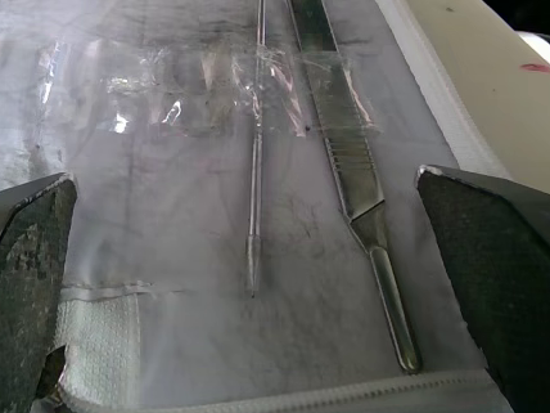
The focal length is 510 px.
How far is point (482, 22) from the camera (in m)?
0.159
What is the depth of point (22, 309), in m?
0.071
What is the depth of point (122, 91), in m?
0.123
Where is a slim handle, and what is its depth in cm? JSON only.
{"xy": [409, 358], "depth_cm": 8.0}
